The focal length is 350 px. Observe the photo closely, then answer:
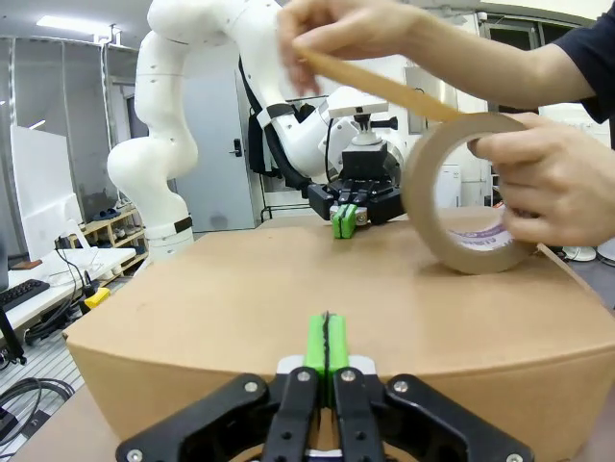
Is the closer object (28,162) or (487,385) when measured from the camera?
(487,385)

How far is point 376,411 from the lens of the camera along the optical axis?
93 millimetres

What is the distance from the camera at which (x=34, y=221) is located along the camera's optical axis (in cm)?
69.0

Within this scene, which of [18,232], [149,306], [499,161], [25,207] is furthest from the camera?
[18,232]

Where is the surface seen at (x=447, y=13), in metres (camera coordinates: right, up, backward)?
(1.636, 2.622, -3.158)

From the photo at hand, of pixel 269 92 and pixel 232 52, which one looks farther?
pixel 232 52

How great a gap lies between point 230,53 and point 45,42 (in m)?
2.122

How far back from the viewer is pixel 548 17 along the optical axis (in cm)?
278.5

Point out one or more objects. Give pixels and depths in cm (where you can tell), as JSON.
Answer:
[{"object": "cardboard", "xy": [327, 279], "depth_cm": 24.5}, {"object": "roll", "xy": [432, 202]}]

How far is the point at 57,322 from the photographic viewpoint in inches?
24.61

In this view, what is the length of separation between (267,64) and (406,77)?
11.348ft

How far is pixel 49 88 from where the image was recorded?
2.304 metres

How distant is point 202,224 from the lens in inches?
163.46

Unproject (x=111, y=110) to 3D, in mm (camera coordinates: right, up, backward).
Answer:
(-2142, 1410, -3154)

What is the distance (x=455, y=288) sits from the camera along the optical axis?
0.206 m

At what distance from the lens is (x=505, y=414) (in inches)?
5.52

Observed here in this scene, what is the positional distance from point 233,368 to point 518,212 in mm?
210

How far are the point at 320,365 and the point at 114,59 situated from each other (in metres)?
4.148
